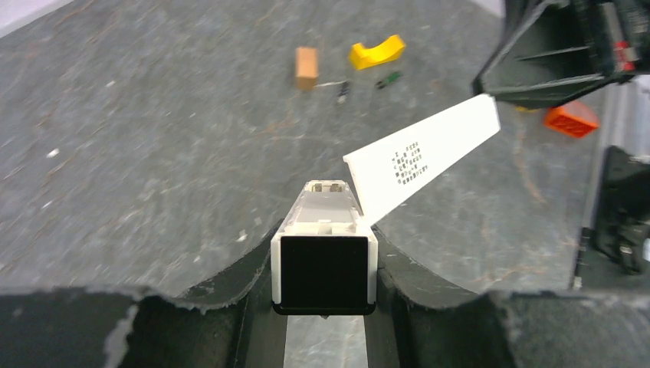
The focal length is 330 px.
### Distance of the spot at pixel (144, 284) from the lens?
Maybe 294mm.

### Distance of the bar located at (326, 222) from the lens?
Maybe 107mm.

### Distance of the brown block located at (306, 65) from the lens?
Maybe 414mm.

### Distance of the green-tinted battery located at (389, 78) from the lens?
Maybe 463mm.

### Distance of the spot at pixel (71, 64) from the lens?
Maybe 369mm.

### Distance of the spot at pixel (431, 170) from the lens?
Maybe 156mm.

